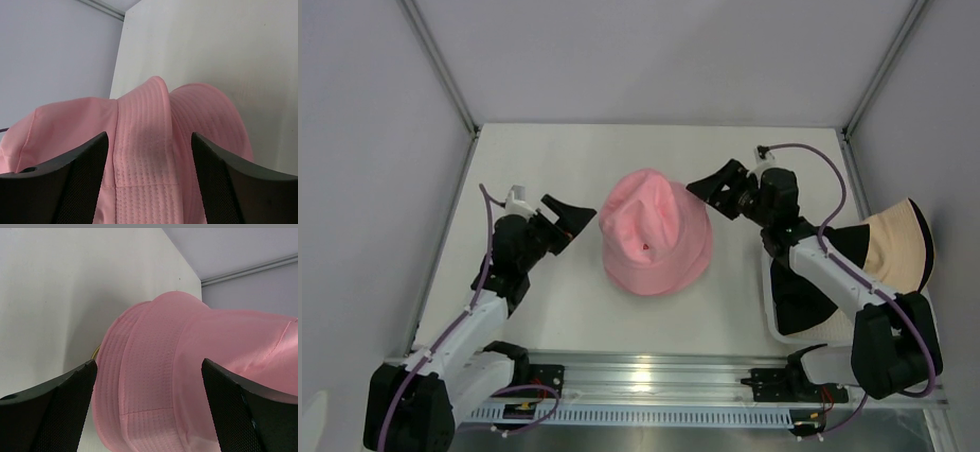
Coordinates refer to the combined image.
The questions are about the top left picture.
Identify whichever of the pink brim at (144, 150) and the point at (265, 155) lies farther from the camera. The point at (265, 155).
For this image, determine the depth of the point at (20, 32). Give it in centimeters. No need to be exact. Around 65 centimeters.
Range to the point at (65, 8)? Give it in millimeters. About 713 millimeters.
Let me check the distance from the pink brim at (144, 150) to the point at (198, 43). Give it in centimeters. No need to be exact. Roughly 32 centimeters.
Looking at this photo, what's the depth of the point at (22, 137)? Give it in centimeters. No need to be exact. The depth is 16 centimeters.
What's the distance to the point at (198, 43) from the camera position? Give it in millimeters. Estimated at 405 millimeters.
